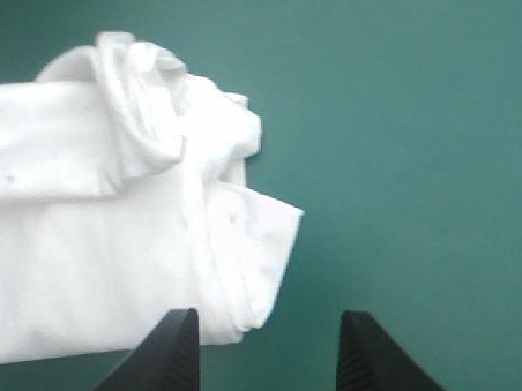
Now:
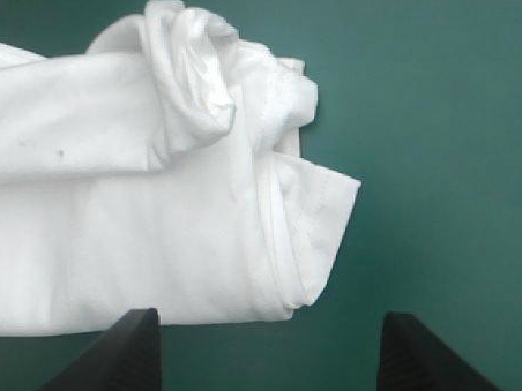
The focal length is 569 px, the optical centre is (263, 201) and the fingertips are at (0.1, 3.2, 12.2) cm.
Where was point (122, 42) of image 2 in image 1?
[74, 71]
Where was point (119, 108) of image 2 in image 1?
[71, 136]
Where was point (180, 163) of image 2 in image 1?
[133, 189]
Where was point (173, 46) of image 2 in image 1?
[126, 77]
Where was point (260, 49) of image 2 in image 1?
[206, 83]
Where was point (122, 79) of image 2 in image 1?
[74, 106]
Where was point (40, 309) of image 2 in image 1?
out of view
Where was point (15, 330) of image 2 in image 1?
out of view
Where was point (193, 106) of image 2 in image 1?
[146, 135]
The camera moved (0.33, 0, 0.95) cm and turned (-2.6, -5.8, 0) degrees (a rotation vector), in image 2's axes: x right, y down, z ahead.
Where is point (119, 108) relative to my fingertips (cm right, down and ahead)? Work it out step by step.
Match in image 1: (71, 136)
Lens distortion: small, but the parallax is too slight for a reliable depth
Depth: about 23.3 cm
Right of the camera = (x - centre x) * depth / focal length = (119 - 263) * 23.3 / 569 = -5.9 cm
Down from the camera = (y - centre y) * depth / focal length = (108 - 201) * 23.3 / 569 = -3.8 cm
From the fingertips = (right, down, depth) - fingertips = (-5.9, -3.8, 23.3) - (0.1, 3.2, 12.2) = (-6.0, -7.0, 11.1) cm
Would the fingertips close on that exact spot? no
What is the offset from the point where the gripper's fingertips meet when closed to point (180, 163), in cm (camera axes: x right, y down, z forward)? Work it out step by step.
Match in image 1: (133, 189)
Lens distortion: small, but the parallax is too slight for a reliable depth
Depth: about 22.6 cm
Right of the camera = (x - centre x) * depth / focal length = (180 - 263) * 22.6 / 569 = -3.3 cm
Down from the camera = (y - centre y) * depth / focal length = (163 - 201) * 22.6 / 569 = -1.5 cm
From the fingertips = (right, down, depth) - fingertips = (-3.3, -1.5, 22.6) - (0.1, 3.2, 12.2) = (-3.4, -4.7, 10.4) cm
Would the fingertips close on that exact spot? no
